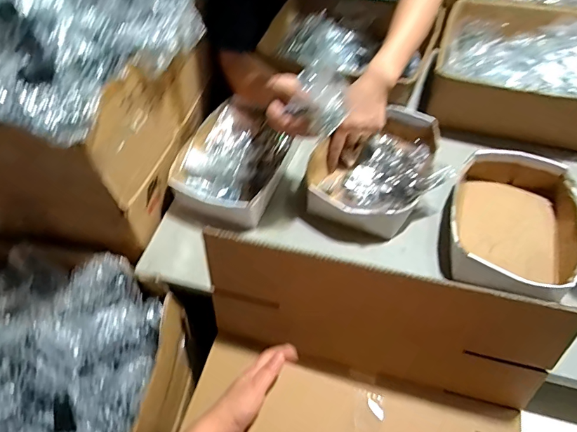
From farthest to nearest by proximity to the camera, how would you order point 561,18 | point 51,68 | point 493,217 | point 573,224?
point 561,18
point 493,217
point 573,224
point 51,68

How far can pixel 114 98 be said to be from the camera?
1.949ft

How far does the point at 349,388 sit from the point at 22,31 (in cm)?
58.8

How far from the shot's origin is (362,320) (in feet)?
2.164

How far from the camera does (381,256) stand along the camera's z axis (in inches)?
26.95

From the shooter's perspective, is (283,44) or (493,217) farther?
(283,44)

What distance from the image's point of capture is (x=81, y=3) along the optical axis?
0.567 meters

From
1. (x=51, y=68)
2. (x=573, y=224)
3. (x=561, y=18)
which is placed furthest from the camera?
(x=561, y=18)

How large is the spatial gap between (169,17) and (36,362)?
0.560 meters

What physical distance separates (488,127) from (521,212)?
0.189 metres

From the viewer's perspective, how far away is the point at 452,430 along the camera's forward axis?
51.4 centimetres

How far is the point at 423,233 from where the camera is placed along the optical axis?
0.716 metres

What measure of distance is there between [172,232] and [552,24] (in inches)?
34.14

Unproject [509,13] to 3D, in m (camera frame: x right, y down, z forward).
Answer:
(0.462, -0.423, 0.890)

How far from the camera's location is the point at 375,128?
744 mm

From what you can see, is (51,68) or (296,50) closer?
(51,68)

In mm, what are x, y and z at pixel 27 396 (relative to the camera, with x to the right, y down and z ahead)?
(-393, 273, 640)

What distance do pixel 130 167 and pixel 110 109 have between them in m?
0.101

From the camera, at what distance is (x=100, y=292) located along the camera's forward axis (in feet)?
2.294

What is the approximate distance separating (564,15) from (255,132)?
0.672 meters

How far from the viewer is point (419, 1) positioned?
0.753 metres

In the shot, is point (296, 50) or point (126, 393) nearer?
point (126, 393)

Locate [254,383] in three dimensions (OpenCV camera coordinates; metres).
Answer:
(-0.041, 0.206, 0.514)
